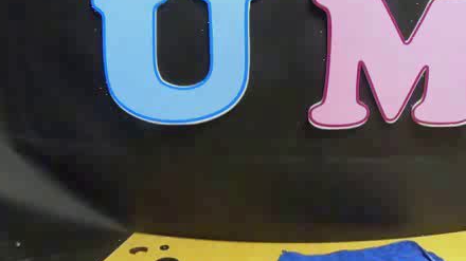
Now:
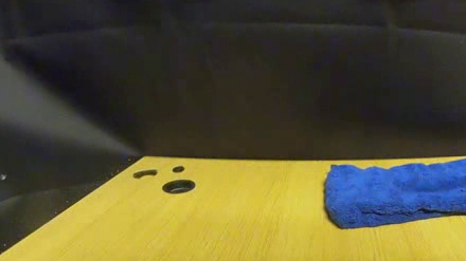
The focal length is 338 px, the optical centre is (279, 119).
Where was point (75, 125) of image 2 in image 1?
[79, 207]
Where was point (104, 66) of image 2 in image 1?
[104, 167]
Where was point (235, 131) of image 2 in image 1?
[208, 221]
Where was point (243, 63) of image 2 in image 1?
[214, 176]
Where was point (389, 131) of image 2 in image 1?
[326, 223]
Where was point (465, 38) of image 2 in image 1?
[388, 157]
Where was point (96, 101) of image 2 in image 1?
[97, 192]
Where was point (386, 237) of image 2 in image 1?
out of view
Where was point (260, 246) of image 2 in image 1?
out of view
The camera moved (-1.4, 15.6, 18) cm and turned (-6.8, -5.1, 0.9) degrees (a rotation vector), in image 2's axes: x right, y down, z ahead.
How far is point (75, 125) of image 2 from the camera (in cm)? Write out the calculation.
Match in image 1: (79, 207)
Lens distortion: too large to triangulate
Depth by eye: about 60.9 cm
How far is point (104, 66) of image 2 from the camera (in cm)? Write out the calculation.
Match in image 1: (104, 167)
Lens distortion: too large to triangulate
Depth by eye: about 55.3 cm
